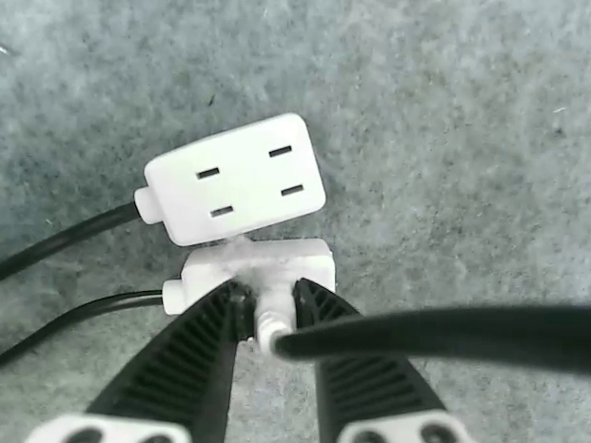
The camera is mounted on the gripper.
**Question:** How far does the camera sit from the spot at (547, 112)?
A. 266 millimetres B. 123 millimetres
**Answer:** B

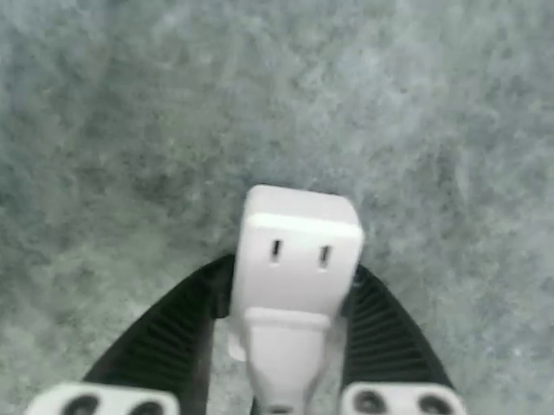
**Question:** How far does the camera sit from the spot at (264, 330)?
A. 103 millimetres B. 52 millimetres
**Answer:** A

